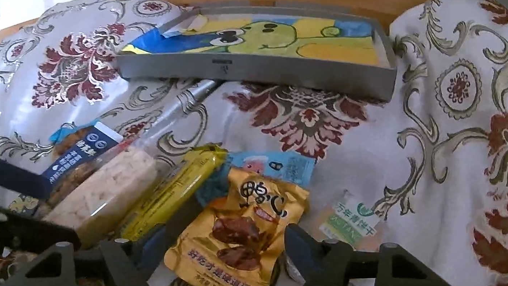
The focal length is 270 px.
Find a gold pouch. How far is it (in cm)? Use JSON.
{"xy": [228, 253], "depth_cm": 15.5}
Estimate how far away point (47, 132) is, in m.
0.287
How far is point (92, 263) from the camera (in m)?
0.077
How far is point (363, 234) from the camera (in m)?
0.144
